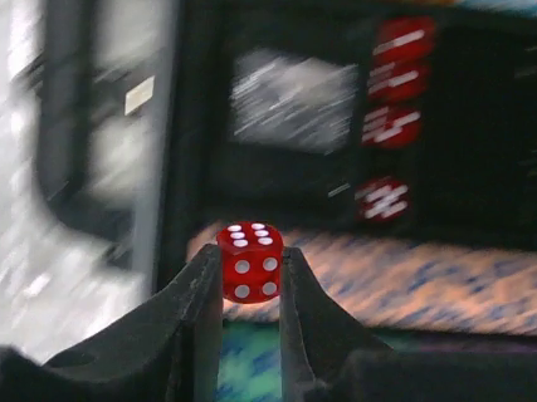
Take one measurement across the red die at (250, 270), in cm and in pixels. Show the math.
Physical size ≈ 2.4 cm
Edges: (250, 222), (250, 303)
Apparent size = 303 − 222 = 81 px
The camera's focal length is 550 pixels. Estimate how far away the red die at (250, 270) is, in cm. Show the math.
Distance = focal length × physical size / apparent size = 550 × 2.4 / 81 = 16.3 cm
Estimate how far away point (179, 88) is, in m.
0.22
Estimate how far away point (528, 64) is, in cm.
27.2
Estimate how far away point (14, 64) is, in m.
0.26
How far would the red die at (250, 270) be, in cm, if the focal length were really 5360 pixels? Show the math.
Distance = focal length × physical size / apparent size = 5360 × 2.4 / 81 = 158.8 cm
